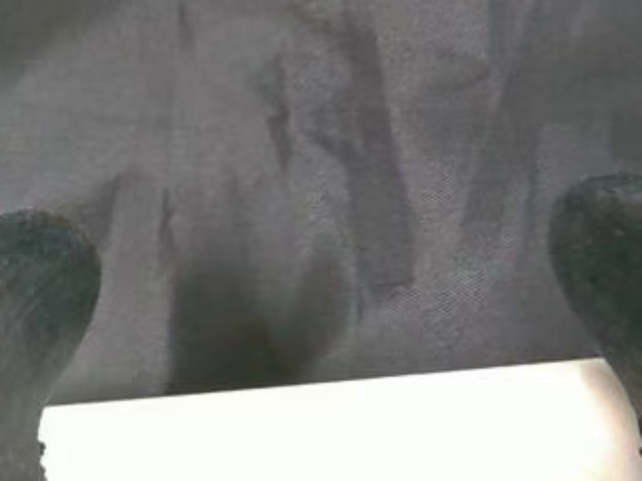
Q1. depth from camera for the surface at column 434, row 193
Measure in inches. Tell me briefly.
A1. It's 6.3 inches away.

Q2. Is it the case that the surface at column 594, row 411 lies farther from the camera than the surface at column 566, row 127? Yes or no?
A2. no

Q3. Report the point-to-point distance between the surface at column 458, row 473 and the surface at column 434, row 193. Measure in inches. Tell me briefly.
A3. It's about 2.3 inches.

